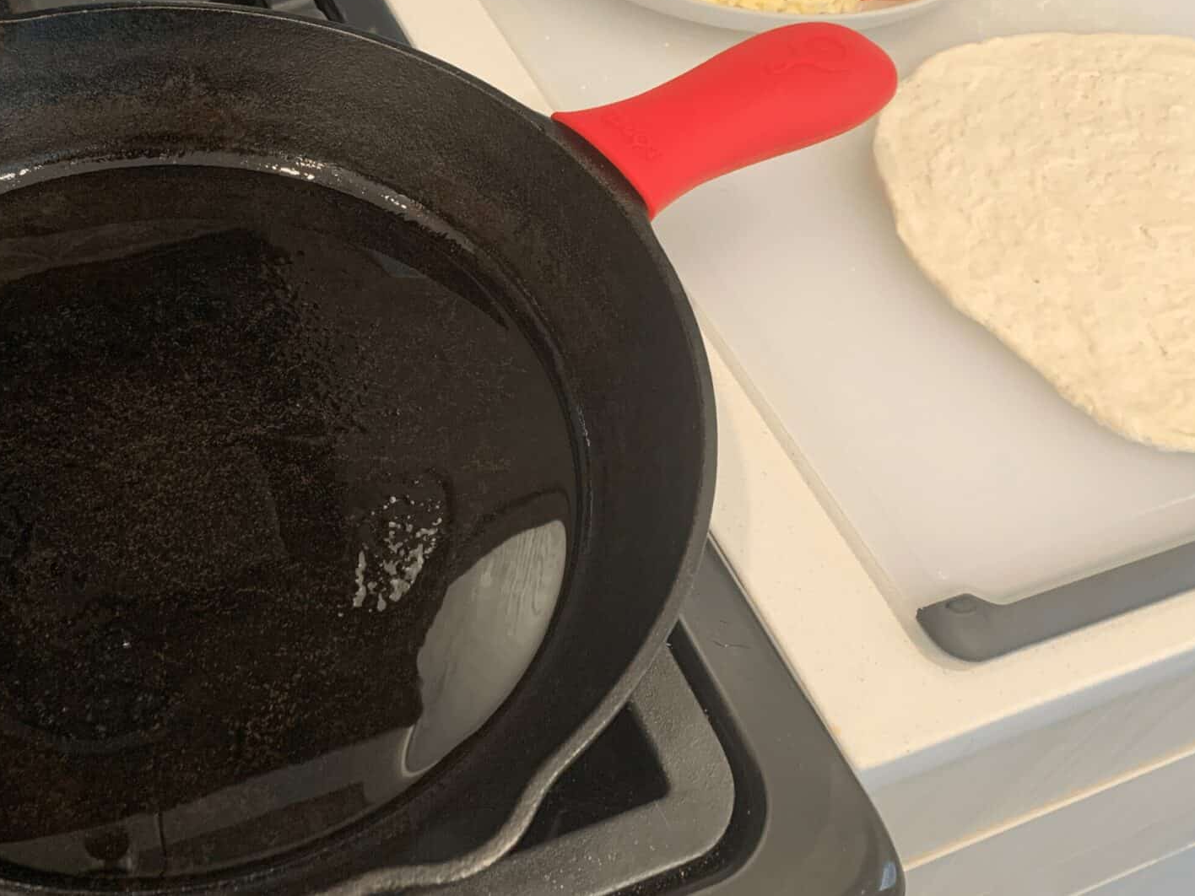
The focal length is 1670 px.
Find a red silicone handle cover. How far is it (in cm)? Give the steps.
Location: (739, 107)
Edges: (601, 152), (888, 59)
Size in the image = sqrt((888 - 601)^2 + (152 - 59)^2) = 302 px
Real size: about 12.5 cm
Depth = focal length * real size / size in the image = 1670 * 12.5 / 302 = 69.1 cm
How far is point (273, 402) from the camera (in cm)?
68.4
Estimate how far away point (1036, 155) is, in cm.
80.5
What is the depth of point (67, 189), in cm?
75.4
